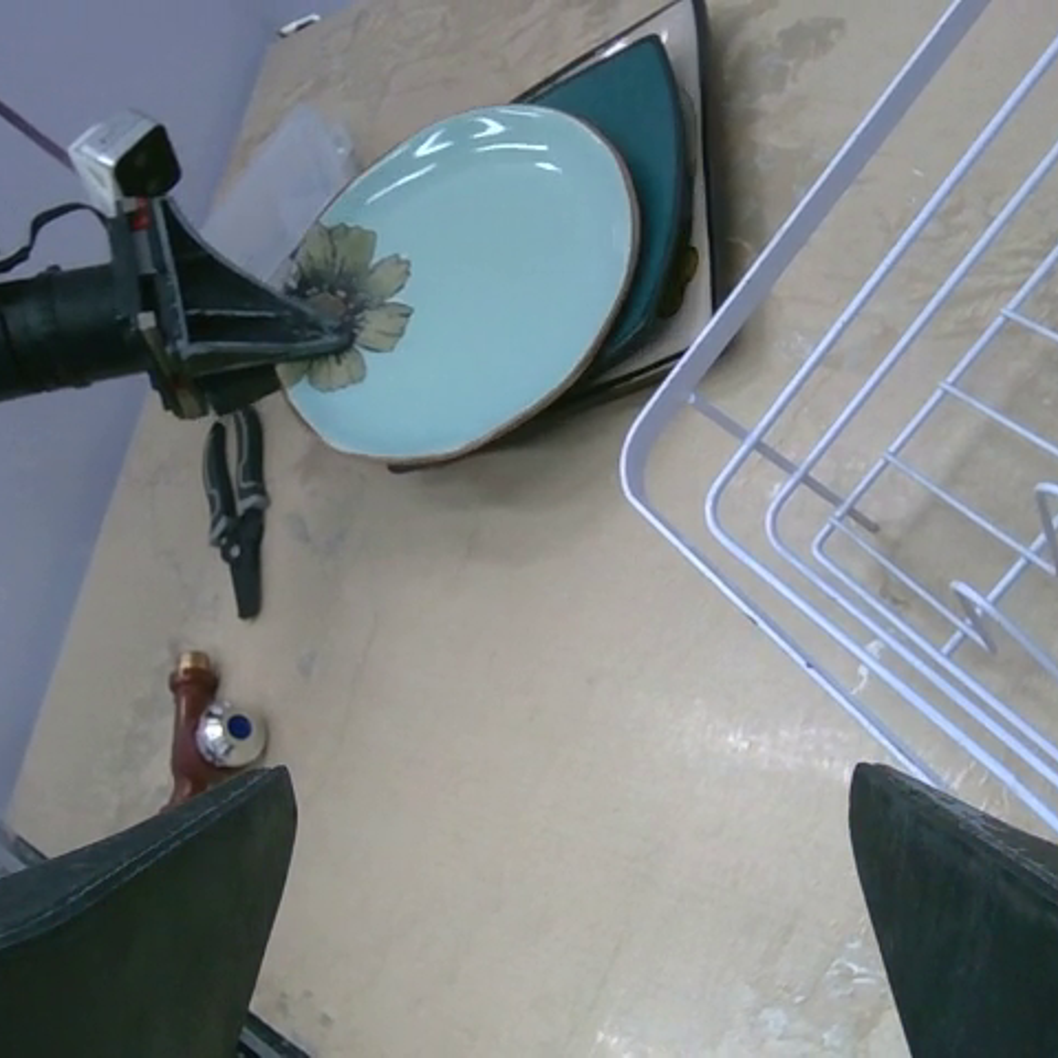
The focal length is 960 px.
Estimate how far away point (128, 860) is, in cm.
9.5
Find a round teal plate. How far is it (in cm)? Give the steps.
Pixel: (468, 252)
Opposite edges: (296, 407), (621, 163)
Size in the image = sqrt((621 - 296)^2 + (407 - 163)^2) = 406 px
Actual size: about 20.3 cm
Depth = focal length * actual size / size in the image = 960 * 20.3 / 406 = 48.0 cm
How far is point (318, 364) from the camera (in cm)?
48.6
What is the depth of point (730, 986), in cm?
33.6
